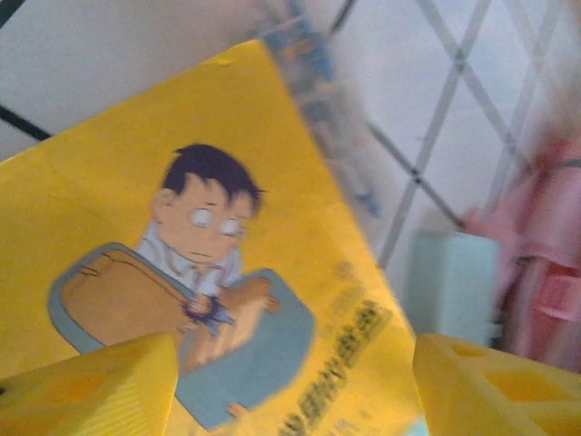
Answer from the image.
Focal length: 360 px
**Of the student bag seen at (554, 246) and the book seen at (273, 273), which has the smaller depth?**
The nearer one is the book.

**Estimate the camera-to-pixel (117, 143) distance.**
Its depth is about 4.5 in.

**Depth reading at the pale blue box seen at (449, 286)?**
8.5 in.

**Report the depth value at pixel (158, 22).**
5.3 in from the camera.

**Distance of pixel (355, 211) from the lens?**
Roughly 7.8 in from the viewpoint.

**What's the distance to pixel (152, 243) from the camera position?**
Depth: 4.8 in.

